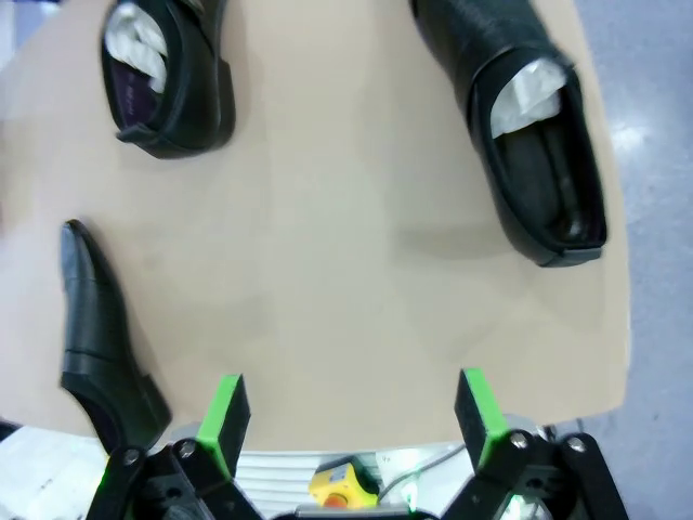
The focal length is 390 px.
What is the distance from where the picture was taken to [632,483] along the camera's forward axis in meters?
1.242

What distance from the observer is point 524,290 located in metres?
0.295

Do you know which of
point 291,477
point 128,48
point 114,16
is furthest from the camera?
point 291,477

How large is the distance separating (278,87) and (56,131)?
0.295 meters

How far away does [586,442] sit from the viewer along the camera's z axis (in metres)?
0.083

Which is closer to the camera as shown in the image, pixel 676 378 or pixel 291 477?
pixel 291 477

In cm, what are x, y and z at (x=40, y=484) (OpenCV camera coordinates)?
(-67.4, 47.5, 57.2)

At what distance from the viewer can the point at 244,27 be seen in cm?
28.0

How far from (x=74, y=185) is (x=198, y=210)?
18.4 cm

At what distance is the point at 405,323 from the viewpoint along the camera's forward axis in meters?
0.325

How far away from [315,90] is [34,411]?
0.757 metres

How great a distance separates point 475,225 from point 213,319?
256 mm

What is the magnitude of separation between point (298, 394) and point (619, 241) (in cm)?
32.5

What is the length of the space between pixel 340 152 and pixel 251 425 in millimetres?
299

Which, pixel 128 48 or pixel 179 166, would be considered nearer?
pixel 128 48

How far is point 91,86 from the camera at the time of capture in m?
0.327

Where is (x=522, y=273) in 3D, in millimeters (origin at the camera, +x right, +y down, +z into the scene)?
(140, 4, 291)

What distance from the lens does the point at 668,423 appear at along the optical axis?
114.2 centimetres

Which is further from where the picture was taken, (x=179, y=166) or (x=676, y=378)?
(x=676, y=378)

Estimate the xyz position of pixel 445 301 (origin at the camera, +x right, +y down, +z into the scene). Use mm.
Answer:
(81, 27, 312)

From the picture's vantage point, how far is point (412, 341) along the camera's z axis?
32.8cm

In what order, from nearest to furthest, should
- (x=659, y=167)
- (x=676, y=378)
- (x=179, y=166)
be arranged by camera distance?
1. (x=179, y=166)
2. (x=659, y=167)
3. (x=676, y=378)

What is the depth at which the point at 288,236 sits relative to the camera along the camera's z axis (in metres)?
0.326
